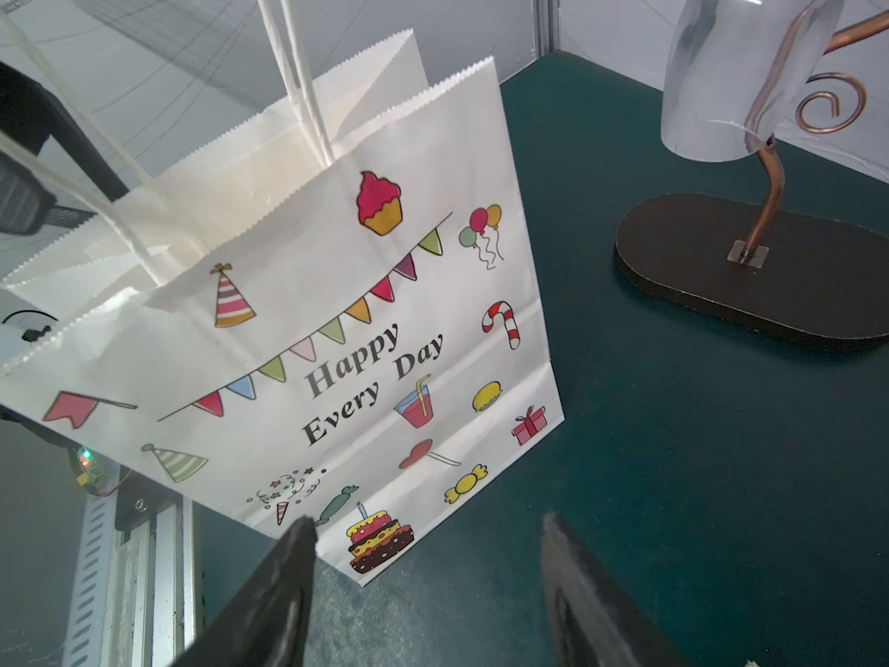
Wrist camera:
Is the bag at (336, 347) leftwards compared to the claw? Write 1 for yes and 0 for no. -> 1
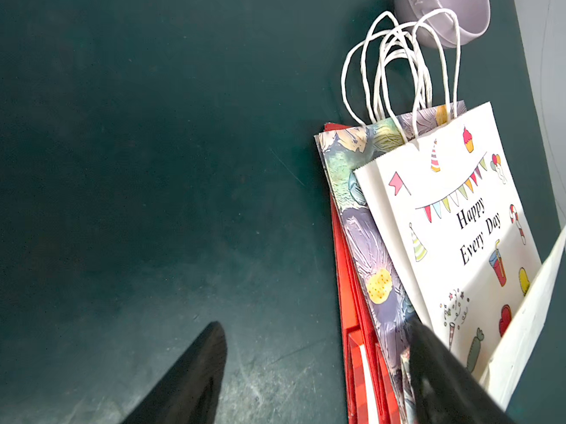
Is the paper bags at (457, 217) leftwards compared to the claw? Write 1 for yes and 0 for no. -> 0
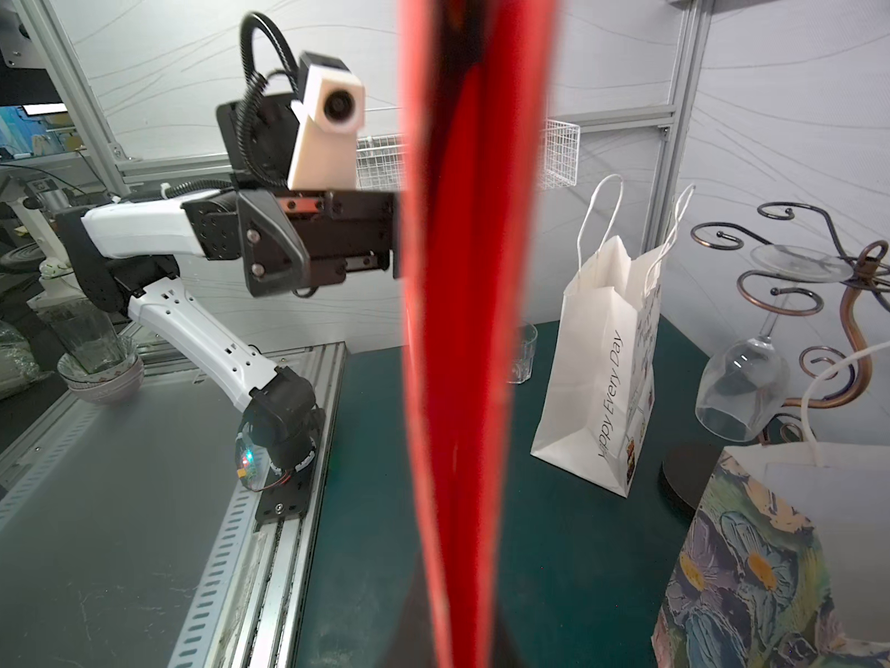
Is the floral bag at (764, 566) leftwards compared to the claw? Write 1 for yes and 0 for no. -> 0
